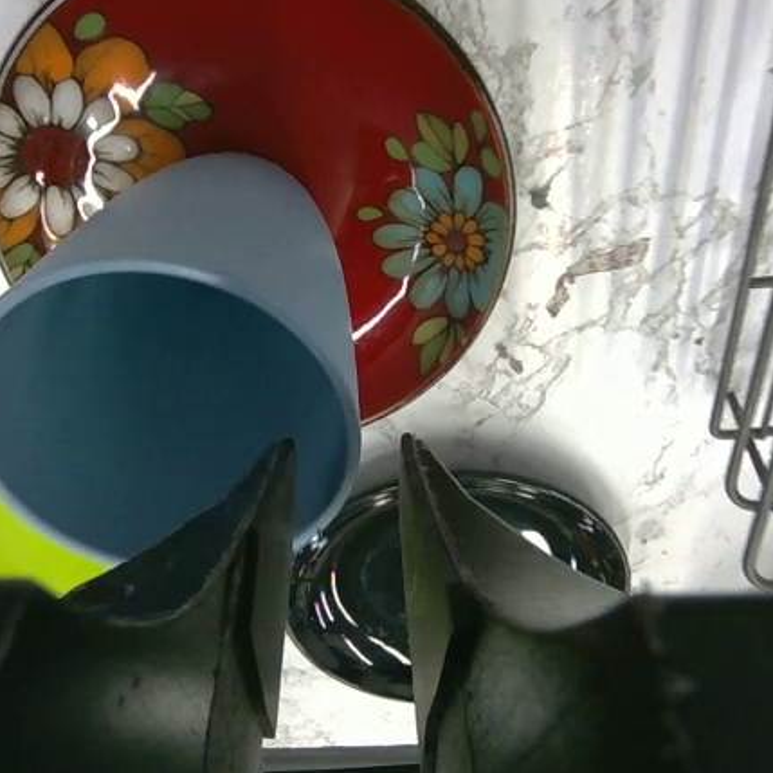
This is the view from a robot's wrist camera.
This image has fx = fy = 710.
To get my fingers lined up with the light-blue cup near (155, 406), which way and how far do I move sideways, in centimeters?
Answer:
left by 5.2 cm
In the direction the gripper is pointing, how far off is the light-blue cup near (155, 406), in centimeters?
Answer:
3.2 cm
